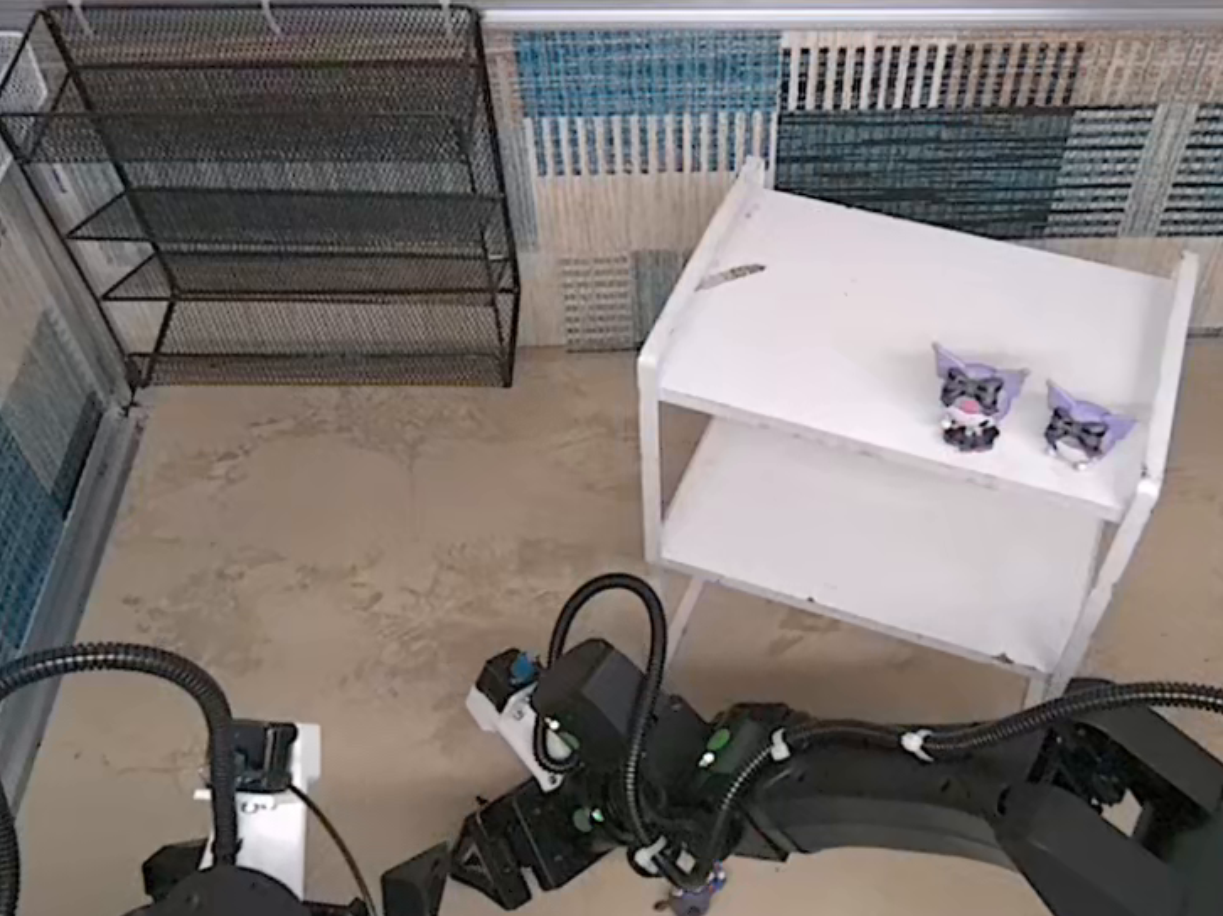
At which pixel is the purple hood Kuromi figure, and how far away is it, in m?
(1075, 431), 0.680 m
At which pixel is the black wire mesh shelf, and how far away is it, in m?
(260, 216), 1.140 m
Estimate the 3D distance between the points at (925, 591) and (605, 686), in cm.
25.3
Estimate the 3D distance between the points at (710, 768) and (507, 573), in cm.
41.5
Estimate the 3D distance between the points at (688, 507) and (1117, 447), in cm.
32.5
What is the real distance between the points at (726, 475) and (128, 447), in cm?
61.1
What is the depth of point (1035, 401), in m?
0.694
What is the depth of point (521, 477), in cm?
115.1
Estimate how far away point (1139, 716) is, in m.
0.561
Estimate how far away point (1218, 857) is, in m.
0.543
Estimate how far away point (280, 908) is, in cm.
48.9
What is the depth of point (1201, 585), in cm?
106.7
